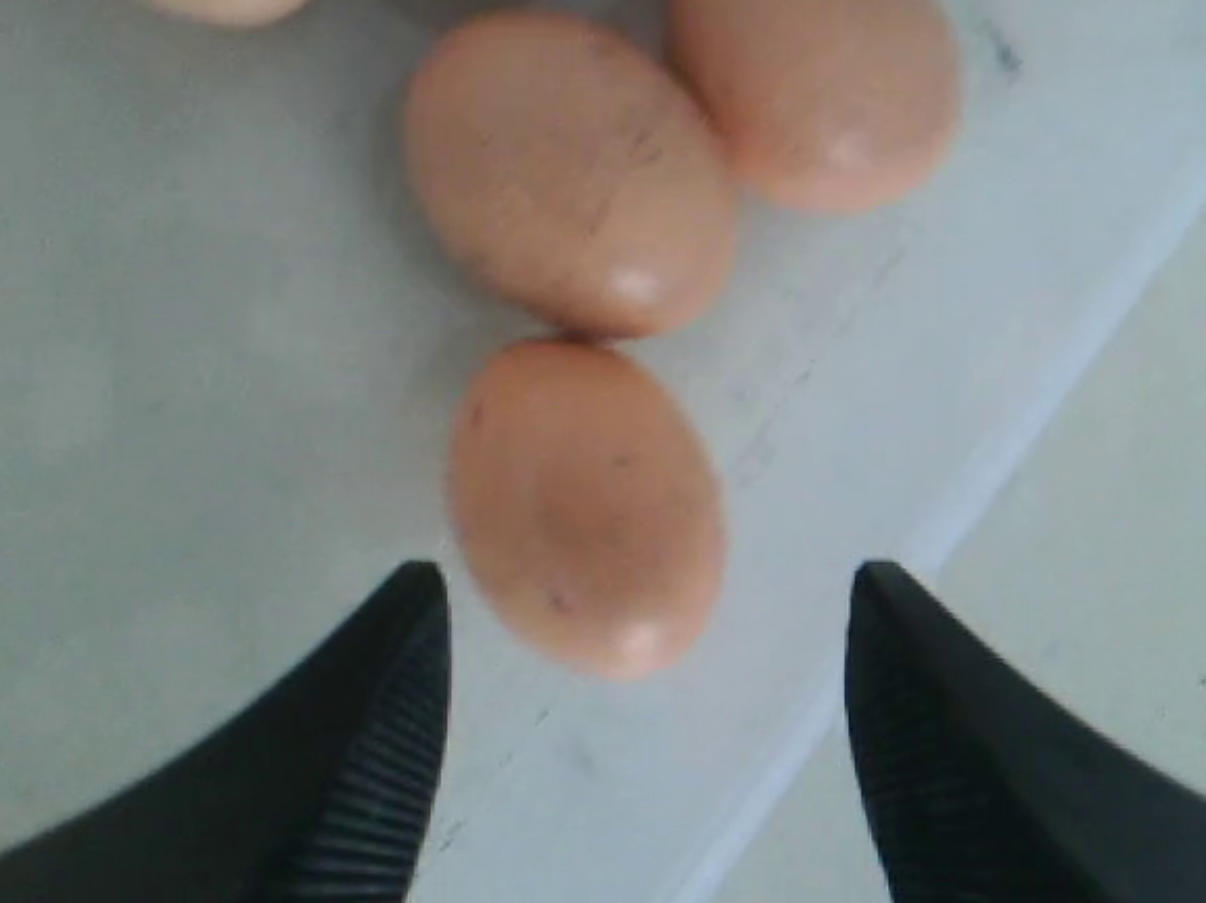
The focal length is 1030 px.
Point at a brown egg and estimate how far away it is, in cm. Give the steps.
Location: (569, 172)
Opposite edges: (431, 58), (717, 296)
Size in the image = √((717 − 431)² + (296 − 58)²) = 372 px
Actual size ≈ 5.6 cm
Depth = focal length × actual size ÷ size in the image = 1030 × 5.6 ÷ 372 = 15.5 cm
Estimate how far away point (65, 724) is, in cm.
17.1
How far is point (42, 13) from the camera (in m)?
0.159
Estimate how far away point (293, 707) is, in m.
0.084
